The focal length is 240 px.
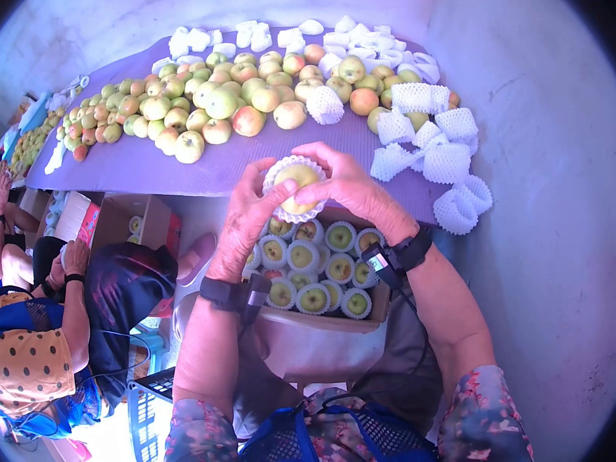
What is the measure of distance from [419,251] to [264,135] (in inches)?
14.51

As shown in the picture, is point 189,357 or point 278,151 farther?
point 278,151

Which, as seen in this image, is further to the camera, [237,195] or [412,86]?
[412,86]

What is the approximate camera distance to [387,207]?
0.261 meters

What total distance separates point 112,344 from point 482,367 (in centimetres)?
68.9

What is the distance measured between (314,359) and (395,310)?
45.8 cm

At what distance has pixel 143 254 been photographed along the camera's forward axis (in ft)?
1.565

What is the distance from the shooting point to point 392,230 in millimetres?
268

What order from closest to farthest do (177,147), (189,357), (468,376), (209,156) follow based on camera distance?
1. (468,376)
2. (189,357)
3. (177,147)
4. (209,156)

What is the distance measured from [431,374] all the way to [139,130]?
79.7 centimetres

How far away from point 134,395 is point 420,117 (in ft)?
3.219

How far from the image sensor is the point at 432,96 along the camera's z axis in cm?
36.5

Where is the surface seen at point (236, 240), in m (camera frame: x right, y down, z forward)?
(-0.082, 0.011, 0.261)

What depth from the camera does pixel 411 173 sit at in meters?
0.416

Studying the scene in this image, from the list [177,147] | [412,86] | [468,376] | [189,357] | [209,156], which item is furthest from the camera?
[209,156]

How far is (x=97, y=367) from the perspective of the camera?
0.308 m

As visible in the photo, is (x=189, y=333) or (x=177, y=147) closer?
(x=189, y=333)

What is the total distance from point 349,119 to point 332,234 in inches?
12.01

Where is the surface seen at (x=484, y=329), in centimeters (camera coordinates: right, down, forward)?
(23.2, 12.3, 22.3)

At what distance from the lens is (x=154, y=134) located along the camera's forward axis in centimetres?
44.0

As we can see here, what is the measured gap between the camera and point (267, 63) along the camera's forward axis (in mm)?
476

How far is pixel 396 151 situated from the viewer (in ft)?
1.215

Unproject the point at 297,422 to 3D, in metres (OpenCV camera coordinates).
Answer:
(-0.009, 0.236, 0.221)
